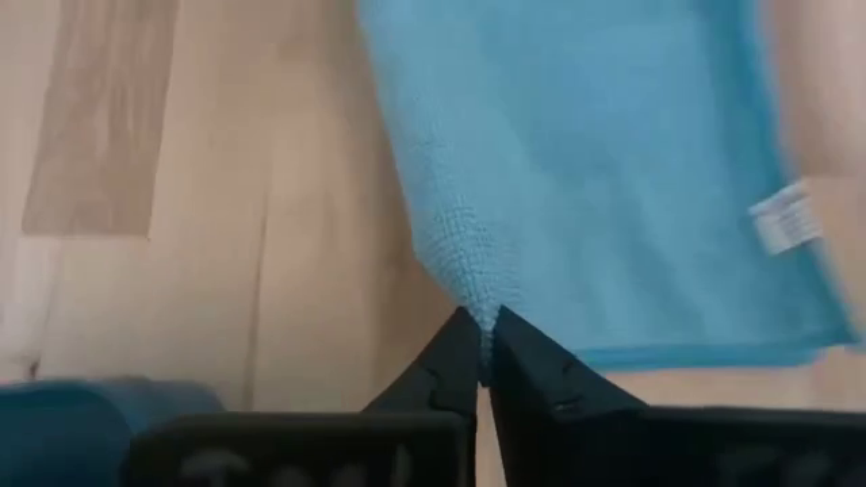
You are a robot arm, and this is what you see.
Operator: The small white label seen at 784,215 on the left side of the tool?
A. Yes B. No
Robot: B
Operator: How far are you from the towel seen at 594,176? Measure from the fingertips.
A. 10.5 cm B. 7.4 cm
Robot: A
Operator: From the tips of the fingers, how far forward along the approach axis is the small white label seen at 784,215?
A. 8.5 cm B. 2.2 cm C. 16.6 cm D. 4.3 cm
Robot: A
